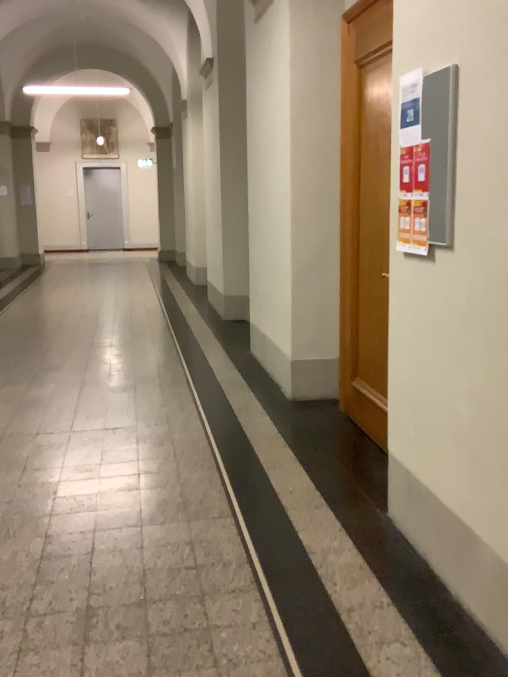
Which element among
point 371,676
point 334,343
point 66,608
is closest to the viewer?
point 371,676

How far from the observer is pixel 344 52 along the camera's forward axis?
4.22 m

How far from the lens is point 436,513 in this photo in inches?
108

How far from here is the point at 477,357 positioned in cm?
232

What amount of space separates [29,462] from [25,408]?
100cm

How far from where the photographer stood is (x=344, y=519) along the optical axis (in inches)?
125

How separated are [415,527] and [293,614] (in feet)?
2.28

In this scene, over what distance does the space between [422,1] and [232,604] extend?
88.1 inches

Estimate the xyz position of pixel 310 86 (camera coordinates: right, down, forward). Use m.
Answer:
(0.38, -1.68, 4.67)

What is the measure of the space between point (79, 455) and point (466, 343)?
7.80 ft

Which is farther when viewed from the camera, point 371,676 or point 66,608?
point 66,608

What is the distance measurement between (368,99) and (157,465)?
7.55ft

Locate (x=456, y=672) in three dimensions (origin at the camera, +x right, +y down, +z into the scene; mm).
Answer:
(596, 982, 2169)

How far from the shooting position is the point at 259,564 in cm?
282

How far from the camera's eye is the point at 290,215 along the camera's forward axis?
4.85m

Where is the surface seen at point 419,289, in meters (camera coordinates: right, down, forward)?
(0.64, -0.19, 2.79)

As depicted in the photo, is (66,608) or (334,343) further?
(334,343)

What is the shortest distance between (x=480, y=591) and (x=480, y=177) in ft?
4.37

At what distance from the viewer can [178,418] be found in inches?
181

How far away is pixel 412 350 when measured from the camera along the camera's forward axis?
9.49 feet

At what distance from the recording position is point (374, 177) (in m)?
3.95

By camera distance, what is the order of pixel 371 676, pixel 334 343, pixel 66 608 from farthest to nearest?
pixel 334 343 → pixel 66 608 → pixel 371 676
